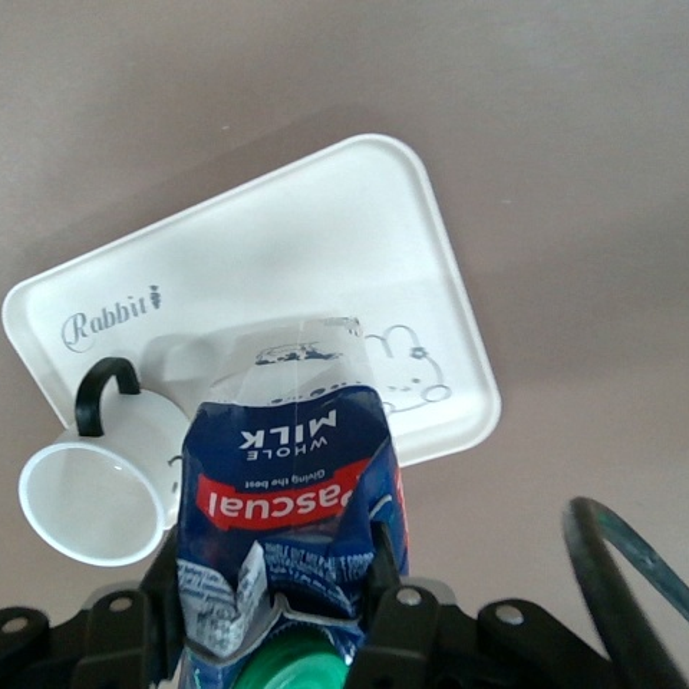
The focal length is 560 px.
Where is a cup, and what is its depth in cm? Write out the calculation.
Pixel: (99, 494)
Edge pixels: (60, 552), (163, 398)
Size in the image = sqrt((163 - 60)^2 + (552 - 398)^2) = 185 px
True size ≈ 11.9 cm
Depth = focal length * true size / size in the image = 560 * 11.9 / 185 = 36.0 cm
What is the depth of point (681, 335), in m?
0.35
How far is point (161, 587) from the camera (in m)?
0.12
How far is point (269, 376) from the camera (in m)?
0.19
